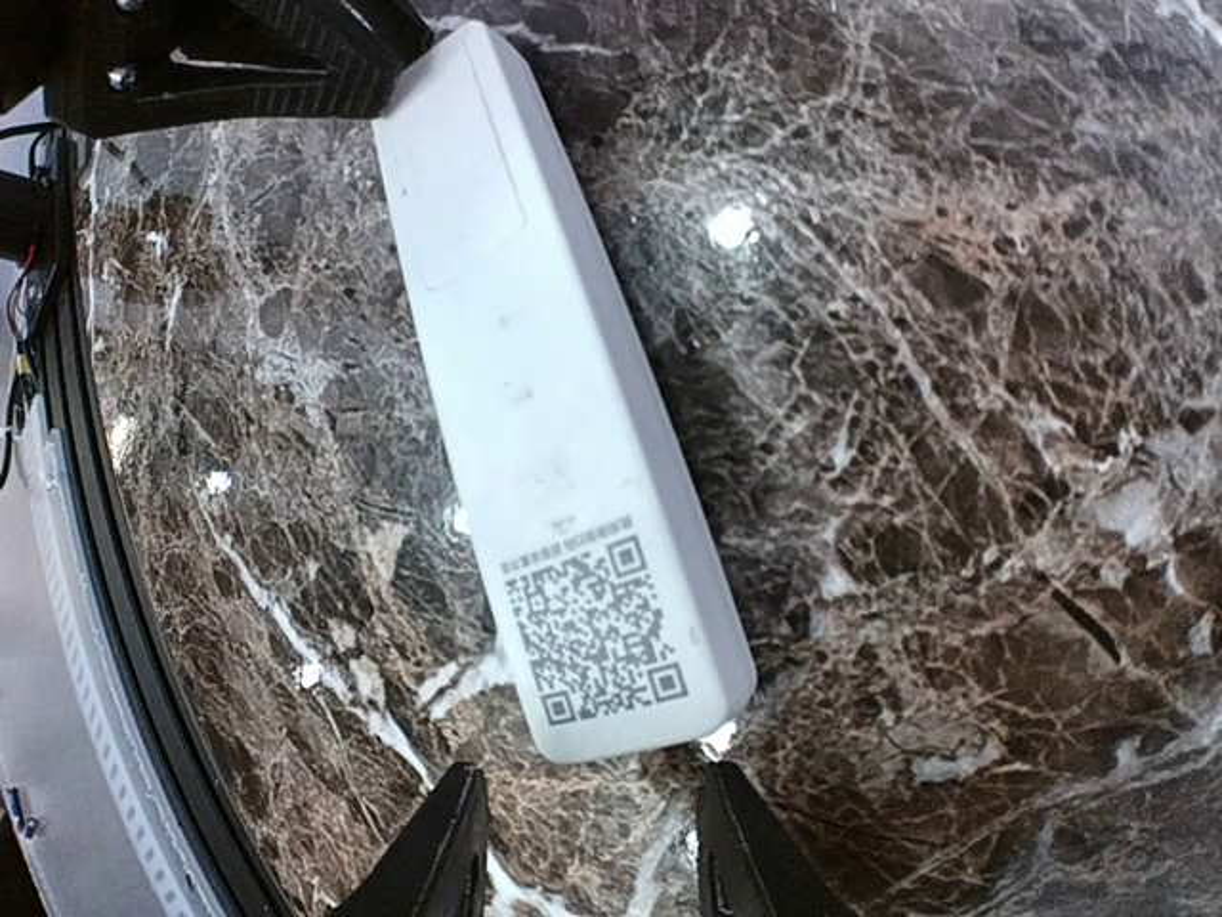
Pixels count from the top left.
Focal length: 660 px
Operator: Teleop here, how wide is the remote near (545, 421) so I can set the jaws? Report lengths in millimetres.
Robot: about 38 millimetres
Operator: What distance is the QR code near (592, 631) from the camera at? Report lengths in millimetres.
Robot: about 97 millimetres
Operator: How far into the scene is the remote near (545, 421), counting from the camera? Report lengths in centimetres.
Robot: about 10.3 centimetres
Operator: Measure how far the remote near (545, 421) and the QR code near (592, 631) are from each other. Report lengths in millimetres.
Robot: about 34 millimetres
